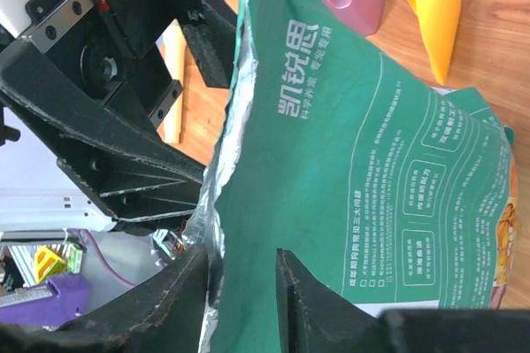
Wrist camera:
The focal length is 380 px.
Left/right offset of the yellow scoop located at (437, 19) with respect to the end effector? No need to be exact. Write numbers in words.
Answer:
Right nineteen centimetres.
